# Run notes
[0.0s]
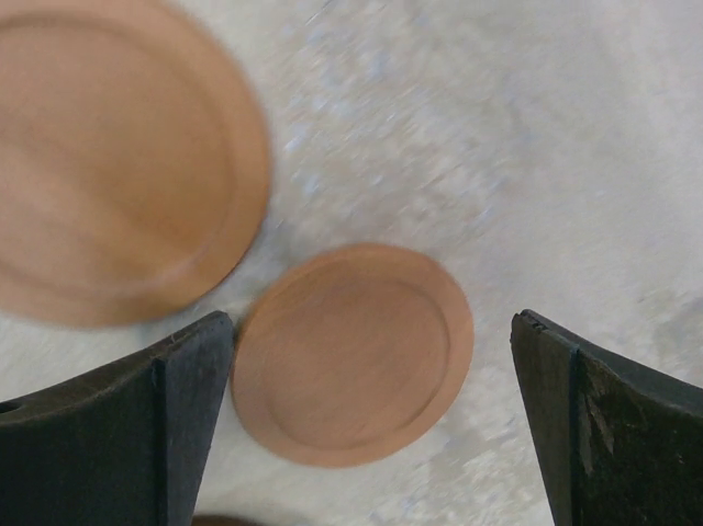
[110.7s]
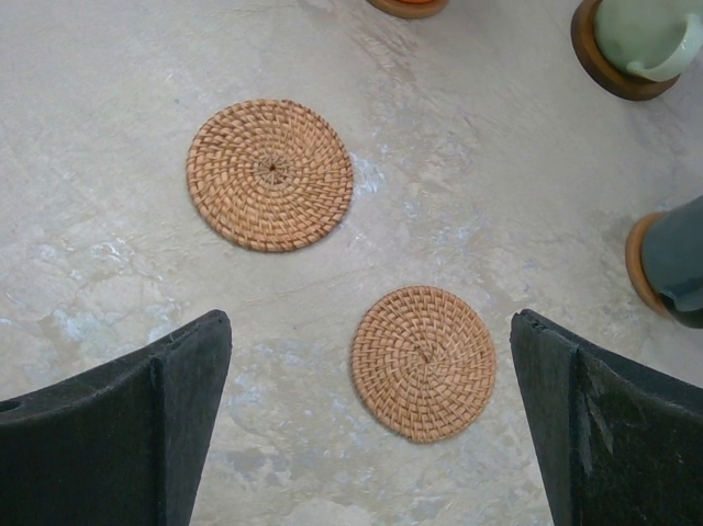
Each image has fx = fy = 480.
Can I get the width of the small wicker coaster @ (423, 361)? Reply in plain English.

Best guess: 3.9 inches.

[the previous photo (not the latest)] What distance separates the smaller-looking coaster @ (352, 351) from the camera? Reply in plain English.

6.6 inches or so.

